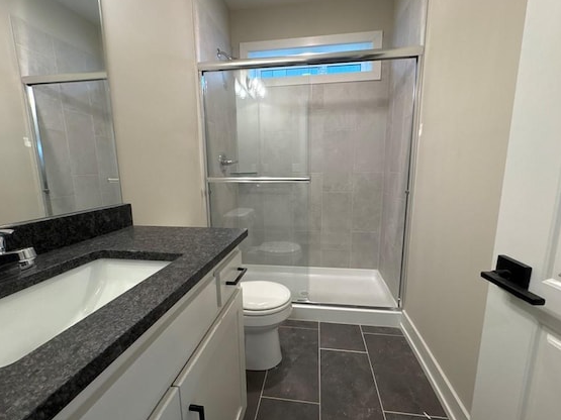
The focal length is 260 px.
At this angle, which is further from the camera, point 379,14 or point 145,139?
point 379,14

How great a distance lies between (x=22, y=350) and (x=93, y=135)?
810mm

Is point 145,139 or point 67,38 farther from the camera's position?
point 145,139

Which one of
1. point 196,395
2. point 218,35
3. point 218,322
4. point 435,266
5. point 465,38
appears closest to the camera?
point 196,395

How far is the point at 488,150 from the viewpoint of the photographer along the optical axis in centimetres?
100

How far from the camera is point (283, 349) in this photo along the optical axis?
1.72 m

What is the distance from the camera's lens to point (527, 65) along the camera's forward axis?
630mm

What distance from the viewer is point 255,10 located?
8.30 feet

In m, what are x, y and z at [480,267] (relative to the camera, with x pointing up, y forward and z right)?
(-0.23, 1.05, 0.80)

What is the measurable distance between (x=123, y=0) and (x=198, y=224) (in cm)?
131

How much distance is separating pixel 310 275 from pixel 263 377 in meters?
1.36

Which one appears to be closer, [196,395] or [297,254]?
[196,395]

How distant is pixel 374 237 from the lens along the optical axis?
2.72 meters

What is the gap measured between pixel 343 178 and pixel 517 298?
2100 mm

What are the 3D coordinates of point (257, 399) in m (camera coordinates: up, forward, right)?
(-0.99, 1.35, -0.12)

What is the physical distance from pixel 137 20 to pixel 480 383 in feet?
6.56

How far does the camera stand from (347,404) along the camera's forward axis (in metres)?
1.30

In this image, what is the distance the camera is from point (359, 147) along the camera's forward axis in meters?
2.63

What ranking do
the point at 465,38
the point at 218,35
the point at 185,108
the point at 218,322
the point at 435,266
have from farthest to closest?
1. the point at 218,35
2. the point at 185,108
3. the point at 435,266
4. the point at 465,38
5. the point at 218,322

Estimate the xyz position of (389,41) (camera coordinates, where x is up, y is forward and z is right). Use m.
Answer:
(1.54, 2.41, 1.00)

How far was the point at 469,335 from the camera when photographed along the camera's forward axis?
3.65 ft

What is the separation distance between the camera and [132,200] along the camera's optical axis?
1.25 m

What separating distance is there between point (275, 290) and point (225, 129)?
4.78ft
